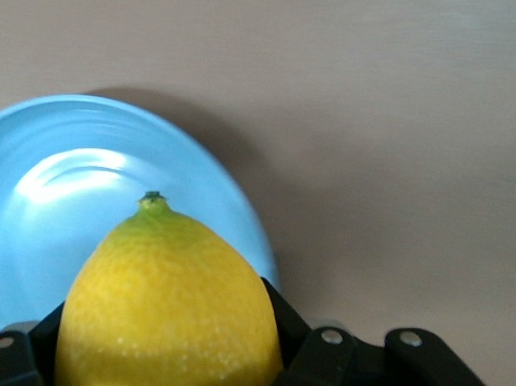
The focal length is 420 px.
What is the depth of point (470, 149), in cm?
18.3
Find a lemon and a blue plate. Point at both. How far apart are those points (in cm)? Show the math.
Lemon: at (167, 314), depth ≈ 10.0 cm
Blue plate: at (24, 197), depth ≈ 23.0 cm
Offset across the image ≈ 9.1 cm
Depth offset = 23.0 − 10.0 = 13.0 cm
Straight-line distance = √(offset across the image² + depth offset²) = √(9.1² + 13.0²) = 15.9 cm
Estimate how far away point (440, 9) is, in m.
0.179
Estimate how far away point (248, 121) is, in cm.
20.5
